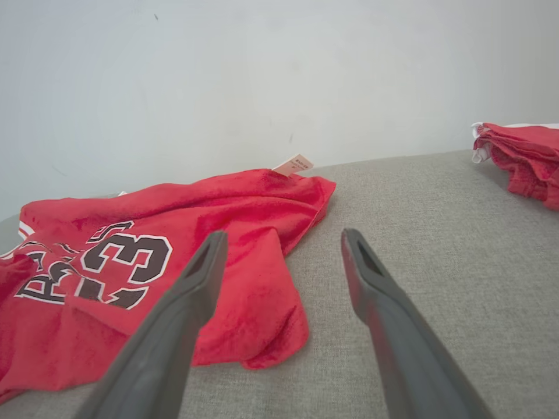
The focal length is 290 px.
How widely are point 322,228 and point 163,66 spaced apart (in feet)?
1.55

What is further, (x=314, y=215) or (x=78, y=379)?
(x=314, y=215)

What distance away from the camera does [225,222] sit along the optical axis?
25.2 cm

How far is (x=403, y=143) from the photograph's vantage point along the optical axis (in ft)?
1.73

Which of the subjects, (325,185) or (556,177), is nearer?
(556,177)

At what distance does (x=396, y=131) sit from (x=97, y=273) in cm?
50.3

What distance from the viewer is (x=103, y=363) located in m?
0.18

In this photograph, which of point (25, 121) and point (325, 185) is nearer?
point (325, 185)

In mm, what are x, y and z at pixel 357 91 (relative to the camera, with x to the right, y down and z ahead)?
(137, -207, 503)

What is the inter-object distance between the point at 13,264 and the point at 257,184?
243mm

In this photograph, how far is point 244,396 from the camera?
15.3 centimetres

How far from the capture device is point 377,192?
303 mm

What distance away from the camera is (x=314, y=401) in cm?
14.2

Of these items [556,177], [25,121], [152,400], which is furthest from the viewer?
[25,121]

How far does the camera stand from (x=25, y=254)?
0.27m

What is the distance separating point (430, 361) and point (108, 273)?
0.26 metres

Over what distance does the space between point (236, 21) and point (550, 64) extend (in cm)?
50.9

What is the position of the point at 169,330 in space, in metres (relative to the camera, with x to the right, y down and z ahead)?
(-0.026, 0.029, 0.067)

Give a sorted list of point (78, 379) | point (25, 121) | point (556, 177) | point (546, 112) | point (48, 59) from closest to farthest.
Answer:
point (78, 379), point (556, 177), point (546, 112), point (48, 59), point (25, 121)

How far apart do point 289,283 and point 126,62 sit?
58.3 cm

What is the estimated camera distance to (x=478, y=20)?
1.378 feet

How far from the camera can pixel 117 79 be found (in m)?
0.58

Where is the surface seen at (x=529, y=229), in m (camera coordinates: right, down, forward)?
(0.194, 0.015, 0.205)
